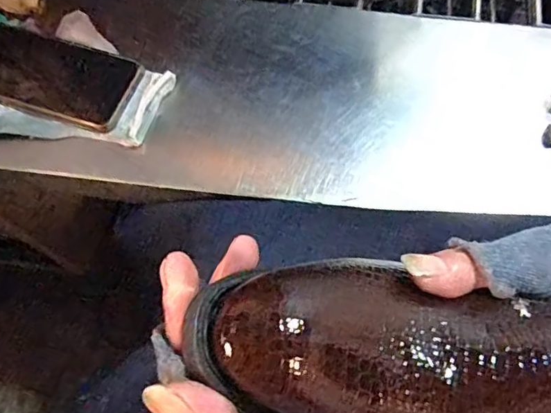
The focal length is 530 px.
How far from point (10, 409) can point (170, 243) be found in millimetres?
804

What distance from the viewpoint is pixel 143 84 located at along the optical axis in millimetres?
506

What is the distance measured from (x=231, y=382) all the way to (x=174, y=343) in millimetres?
29

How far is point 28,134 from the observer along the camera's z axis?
49.9 centimetres

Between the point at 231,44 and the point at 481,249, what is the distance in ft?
1.193

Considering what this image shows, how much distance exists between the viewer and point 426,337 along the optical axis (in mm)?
234

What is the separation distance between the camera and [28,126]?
1.634ft

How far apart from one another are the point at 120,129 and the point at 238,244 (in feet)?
0.921

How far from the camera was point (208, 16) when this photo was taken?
551 mm

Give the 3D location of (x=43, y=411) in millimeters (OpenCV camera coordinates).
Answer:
(-469, 419, 1125)

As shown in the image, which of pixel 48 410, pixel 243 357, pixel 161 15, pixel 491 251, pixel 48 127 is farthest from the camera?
pixel 48 410

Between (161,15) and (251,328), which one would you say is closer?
(251,328)

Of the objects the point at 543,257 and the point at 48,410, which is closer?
the point at 543,257

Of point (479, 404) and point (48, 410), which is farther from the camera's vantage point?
point (48, 410)

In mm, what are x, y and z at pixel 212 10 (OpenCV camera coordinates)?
(-64, -202, 553)

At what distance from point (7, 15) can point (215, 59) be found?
216 mm

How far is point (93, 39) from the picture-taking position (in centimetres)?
53.7

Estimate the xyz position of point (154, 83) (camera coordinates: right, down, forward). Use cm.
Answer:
(-11.1, -11.4, 50.0)

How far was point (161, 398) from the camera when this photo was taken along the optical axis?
0.673 feet

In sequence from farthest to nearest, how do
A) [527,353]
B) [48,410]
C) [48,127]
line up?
1. [48,410]
2. [48,127]
3. [527,353]

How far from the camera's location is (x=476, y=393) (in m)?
0.222

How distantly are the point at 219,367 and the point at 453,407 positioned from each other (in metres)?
0.102

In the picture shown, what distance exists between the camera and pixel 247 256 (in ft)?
0.830
